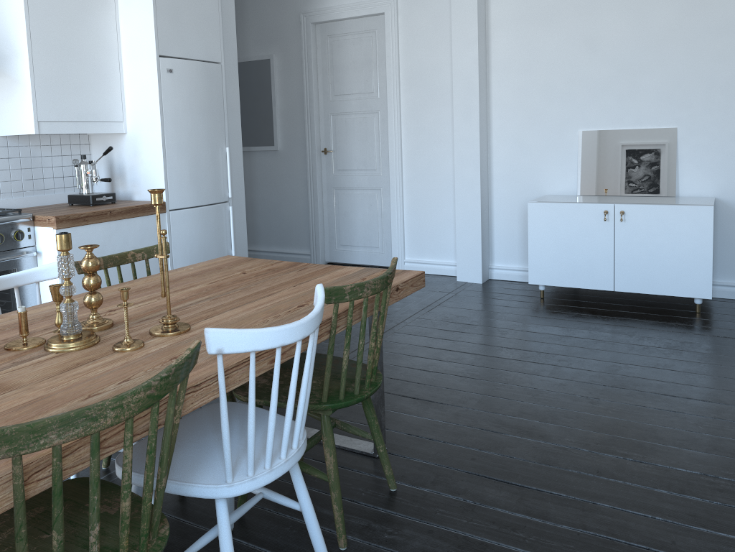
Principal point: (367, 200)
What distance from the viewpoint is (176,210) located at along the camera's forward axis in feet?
13.7

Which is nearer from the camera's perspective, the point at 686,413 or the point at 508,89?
the point at 686,413

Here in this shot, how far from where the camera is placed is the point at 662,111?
4.65 m

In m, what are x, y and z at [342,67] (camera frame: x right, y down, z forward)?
(-0.24, -1.27, 6.01)

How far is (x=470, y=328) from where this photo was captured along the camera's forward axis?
408 cm

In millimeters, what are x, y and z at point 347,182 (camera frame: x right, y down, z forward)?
(-191, -177, 6115)

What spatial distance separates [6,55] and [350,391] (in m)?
3.04

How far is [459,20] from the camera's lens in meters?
5.13

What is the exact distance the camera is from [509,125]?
523cm

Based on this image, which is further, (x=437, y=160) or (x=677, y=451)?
(x=437, y=160)

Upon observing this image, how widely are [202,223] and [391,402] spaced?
79.7 inches

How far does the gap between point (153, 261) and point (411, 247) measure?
8.19ft

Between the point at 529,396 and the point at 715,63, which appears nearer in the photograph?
the point at 529,396

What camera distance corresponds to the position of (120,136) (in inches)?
167

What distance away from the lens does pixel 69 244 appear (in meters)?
1.69

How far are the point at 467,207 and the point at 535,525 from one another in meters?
3.41

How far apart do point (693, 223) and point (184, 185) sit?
3355 mm

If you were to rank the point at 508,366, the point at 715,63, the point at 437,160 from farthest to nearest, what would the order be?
1. the point at 437,160
2. the point at 715,63
3. the point at 508,366

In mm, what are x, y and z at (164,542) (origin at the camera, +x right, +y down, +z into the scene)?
(-412, 693, 1283)

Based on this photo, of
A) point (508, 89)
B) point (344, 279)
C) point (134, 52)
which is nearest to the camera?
point (344, 279)

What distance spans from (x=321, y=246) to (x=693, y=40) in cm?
366

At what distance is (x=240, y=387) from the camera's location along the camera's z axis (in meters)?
2.08

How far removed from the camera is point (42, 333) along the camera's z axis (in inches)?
72.4
